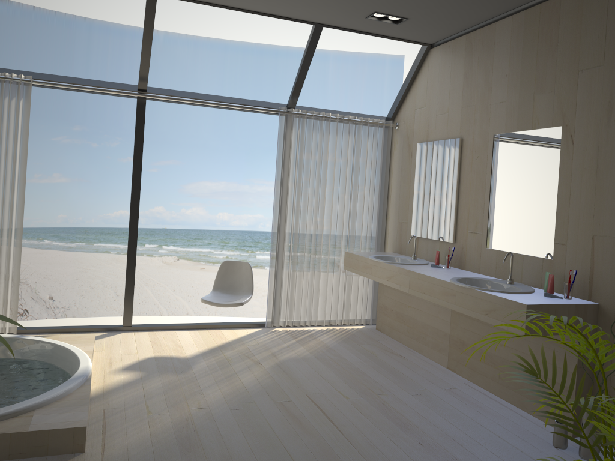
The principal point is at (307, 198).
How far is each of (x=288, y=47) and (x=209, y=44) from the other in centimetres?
223

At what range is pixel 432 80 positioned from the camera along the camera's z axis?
16.0ft

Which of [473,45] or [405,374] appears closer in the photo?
[405,374]

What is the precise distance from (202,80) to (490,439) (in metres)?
13.4

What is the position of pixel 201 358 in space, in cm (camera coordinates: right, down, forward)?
(-81, 122, 405)

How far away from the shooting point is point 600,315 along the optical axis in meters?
3.08

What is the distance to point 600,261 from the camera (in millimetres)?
3102

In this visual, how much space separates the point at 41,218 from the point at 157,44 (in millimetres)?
5493

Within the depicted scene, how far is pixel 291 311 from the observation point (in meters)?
5.09

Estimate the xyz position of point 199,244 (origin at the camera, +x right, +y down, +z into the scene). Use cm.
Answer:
(-305, 128, 1497)

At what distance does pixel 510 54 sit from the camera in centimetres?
392

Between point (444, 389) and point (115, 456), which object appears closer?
point (115, 456)

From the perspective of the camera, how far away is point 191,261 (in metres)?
14.9

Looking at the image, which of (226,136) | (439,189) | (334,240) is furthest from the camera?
(226,136)

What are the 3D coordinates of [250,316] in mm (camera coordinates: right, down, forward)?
(-1630, 3373, 15266)

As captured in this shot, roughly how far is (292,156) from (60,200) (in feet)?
34.9

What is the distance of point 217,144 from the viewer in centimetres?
1502

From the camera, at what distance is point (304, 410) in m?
3.19

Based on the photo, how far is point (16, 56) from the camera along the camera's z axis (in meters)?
13.0

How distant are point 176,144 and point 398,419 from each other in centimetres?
1265

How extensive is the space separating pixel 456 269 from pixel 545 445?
1588 millimetres

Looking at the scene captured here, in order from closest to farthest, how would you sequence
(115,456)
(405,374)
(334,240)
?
1. (115,456)
2. (405,374)
3. (334,240)

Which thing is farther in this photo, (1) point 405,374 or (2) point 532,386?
(1) point 405,374
